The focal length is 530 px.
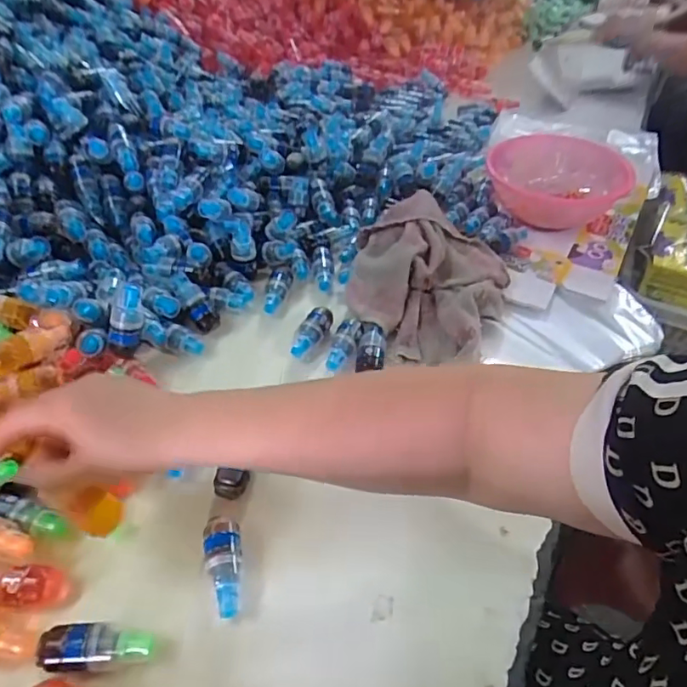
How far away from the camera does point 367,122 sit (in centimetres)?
97.6

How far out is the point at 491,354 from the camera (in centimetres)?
62.5

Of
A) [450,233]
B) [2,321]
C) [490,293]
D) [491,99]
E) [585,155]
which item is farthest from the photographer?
[491,99]

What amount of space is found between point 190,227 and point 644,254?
0.663 metres

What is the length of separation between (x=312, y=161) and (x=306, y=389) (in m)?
0.552

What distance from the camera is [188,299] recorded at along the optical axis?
61.3cm

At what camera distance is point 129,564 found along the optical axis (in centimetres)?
42.8

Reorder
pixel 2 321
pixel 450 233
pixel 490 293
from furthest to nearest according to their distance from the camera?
1. pixel 450 233
2. pixel 490 293
3. pixel 2 321

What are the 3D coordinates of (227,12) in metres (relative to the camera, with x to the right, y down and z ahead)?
(-0.277, -0.792, 1.263)

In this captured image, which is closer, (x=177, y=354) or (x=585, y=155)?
(x=177, y=354)

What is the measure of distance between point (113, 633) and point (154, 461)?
14.1cm

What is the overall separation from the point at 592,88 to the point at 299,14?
2.450ft

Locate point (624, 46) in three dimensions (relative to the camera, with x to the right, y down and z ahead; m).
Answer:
(0.690, -0.729, 1.297)

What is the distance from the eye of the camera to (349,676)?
1.269ft

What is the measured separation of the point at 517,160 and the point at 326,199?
1.100 feet

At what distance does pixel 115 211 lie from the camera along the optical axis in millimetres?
748

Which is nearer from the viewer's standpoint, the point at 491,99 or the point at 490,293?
the point at 490,293

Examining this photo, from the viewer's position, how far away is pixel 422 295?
25.93 inches

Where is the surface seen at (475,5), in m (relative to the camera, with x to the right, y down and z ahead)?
(0.361, -0.923, 1.442)

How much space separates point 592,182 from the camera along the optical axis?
81.8cm

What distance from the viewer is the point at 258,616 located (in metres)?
0.409

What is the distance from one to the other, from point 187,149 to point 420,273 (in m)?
0.401

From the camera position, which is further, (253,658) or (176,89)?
(176,89)
